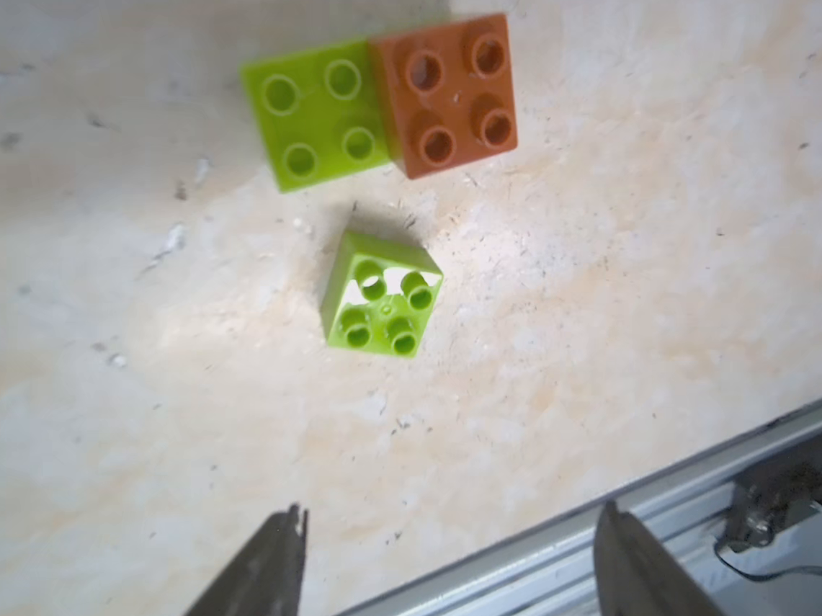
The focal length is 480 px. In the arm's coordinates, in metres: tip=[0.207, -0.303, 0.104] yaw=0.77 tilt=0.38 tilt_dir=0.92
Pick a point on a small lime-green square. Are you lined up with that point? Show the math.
Small lime-green square: at (381, 294)
Going straight down, the gripper lands at: (358, 335)
Gap right in the image ≈ 0.008 m
Gap up in the image ≈ 0.011 m
Image right, in the arm's axes = (cos(yaw), sin(yaw)) = (cos(0.77), sin(0.77)) = (0.718, 0.696)
Image up, in the arm's axes = (-sin(yaw), cos(yaw)) = (-0.696, 0.718)
Move = gap right × image right + gap up × image up = 0.008 × (0.718, 0.696) + 0.011 × (-0.696, 0.718) = (-0.002, 0.013) m
New position = tip + move = (0.207, -0.303) + (-0.002, 0.013) = (0.205, -0.290) m
Distance to move = √((-0.002)² + 0.013²) = 0.013 m
Lined up (within 0.02 m)? 0.013 < 0.02, so yes
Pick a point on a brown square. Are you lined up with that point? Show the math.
Brown square: at (444, 96)
Going straight down, the gripper lands at: (358, 335)
Gap right in the image ≈ 0.021 m
Gap up in the image ≈ 0.069 m
Image right, in the arm's axes = (cos(yaw), sin(yaw)) = (cos(0.77), sin(0.77)) = (0.718, 0.696)
Image up, in the arm's axes = (-sin(yaw), cos(yaw)) = (-0.696, 0.718)
Move = gap right × image right + gap up × image up = 0.021 × (0.718, 0.696) + 0.069 × (-0.696, 0.718) = (-0.033, 0.064) m
New position = tip + move = (0.207, -0.303) + (-0.033, 0.064) = (0.174, -0.239) m
Distance to move = √((-0.033)² + 0.064²) = 0.072 m
Lined up (within 0.02 m)? 0.072 ≥ 0.02, so no
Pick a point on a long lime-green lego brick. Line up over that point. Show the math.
Long lime-green lego brick: at (305, 118)
Going straight down, the gripper lands at: (358, 335)
Gap right in the image ≈ -0.009 m
Gap up in the image ≈ 0.063 m
Image right, in the arm's axes = (cos(yaw), sin(yaw)) = (cos(0.77), sin(0.77)) = (0.718, 0.696)
Image up, in the arm's axes = (-sin(yaw), cos(yaw)) = (-0.696, 0.718)
Move = gap right × image right + gap up × image up = -0.009 × (0.718, 0.696) + 0.063 × (-0.696, 0.718) = (-0.050, 0.039) m
New position = tip + move = (0.207, -0.303) + (-0.050, 0.039) = (0.157, -0.264) m
Distance to move = √((-0.050)² + 0.039²) = 0.063 m
Lined up already (within 0.02 m)? 0.063 ≥ 0.02, so no
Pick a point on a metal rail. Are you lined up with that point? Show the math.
Metal rail: at (516, 574)
Going straight down, the gripper lands at: (358, 335)
Gap right in the image ≈ 0.080 m
Gap up in the image ≈ -0.176 m
Image right, in the arm's axes = (cos(yaw), sin(yaw)) = (cos(0.77), sin(0.77)) = (0.718, 0.696)
Image up, in the arm's axes = (-sin(yaw), cos(yaw)) = (-0.696, 0.718)
Move = gap right × image right + gap up × image up = 0.080 × (0.718, 0.696) + (-0.176) × (-0.696, 0.718) = (0.180, -0.071) m
New position = tip + move = (0.207, -0.303) + (0.180, -0.071) = (0.387, -0.374) m
Distance to move = √(0.180² + (-0.071)²) = 0.193 m
Lined up (within 0.02 m)? 0.193 ≥ 0.02, so no
